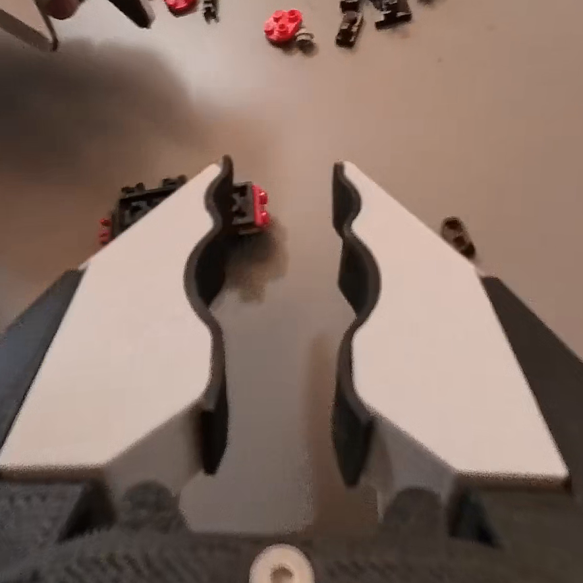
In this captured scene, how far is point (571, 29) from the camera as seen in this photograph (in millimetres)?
198

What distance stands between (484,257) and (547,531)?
0.130 meters

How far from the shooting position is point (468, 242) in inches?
7.01

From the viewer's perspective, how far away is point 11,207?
0.218 meters

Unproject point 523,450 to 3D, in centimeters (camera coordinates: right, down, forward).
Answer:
(2.9, 1.9, 6.9)

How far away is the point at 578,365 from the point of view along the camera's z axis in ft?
0.261

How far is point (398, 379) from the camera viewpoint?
0.077 metres

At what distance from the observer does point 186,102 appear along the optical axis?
0.717 feet

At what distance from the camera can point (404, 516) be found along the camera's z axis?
0.206ft

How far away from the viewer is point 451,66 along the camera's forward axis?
202 millimetres

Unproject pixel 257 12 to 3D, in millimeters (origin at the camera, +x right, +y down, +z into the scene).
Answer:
(-15, -129, 226)

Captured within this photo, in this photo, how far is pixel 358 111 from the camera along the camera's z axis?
0.670ft

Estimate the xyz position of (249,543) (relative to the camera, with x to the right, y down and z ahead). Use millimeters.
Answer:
(-4, 24, 58)
